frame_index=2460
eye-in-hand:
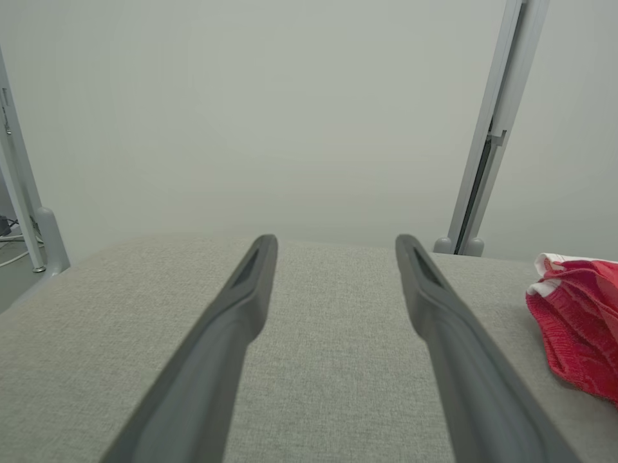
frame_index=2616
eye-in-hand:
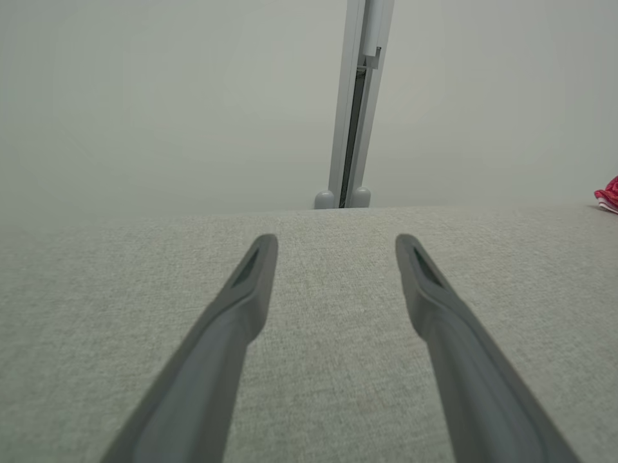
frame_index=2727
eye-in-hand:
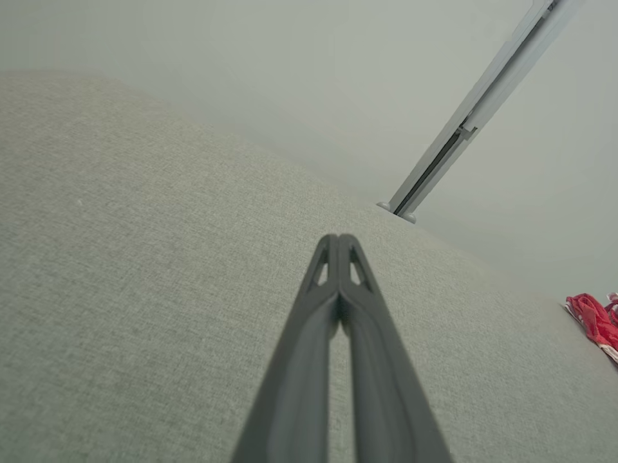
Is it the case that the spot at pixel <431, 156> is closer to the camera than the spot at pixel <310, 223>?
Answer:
no
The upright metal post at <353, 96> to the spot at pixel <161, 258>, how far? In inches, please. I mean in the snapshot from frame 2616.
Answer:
19.5 inches
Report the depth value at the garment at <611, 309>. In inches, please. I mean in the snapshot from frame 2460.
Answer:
8.6 inches
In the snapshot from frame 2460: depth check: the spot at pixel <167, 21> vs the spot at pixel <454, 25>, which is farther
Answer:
the spot at pixel <167, 21>
